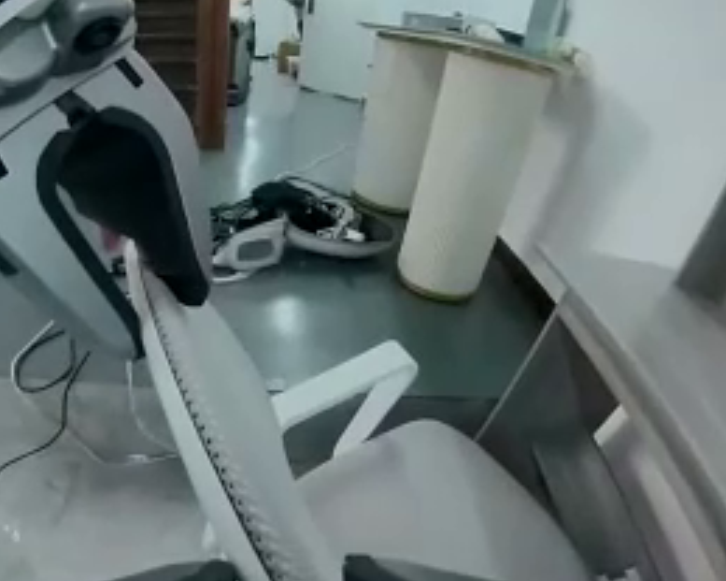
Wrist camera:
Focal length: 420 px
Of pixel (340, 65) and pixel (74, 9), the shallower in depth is pixel (74, 9).
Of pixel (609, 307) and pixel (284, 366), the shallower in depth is pixel (609, 307).
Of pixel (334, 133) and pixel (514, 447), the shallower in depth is pixel (514, 447).
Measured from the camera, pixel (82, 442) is 89.3 centimetres away.
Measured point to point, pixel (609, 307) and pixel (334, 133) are 259.1 centimetres apart.
